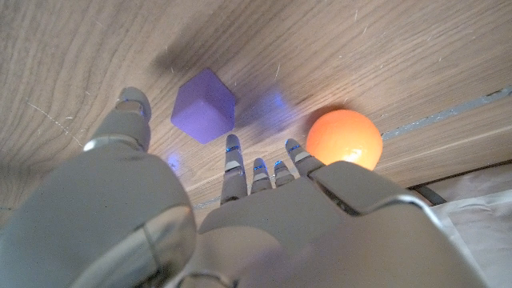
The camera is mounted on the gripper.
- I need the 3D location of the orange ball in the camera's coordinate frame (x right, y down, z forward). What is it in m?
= [0.085, -0.010, 0.165]
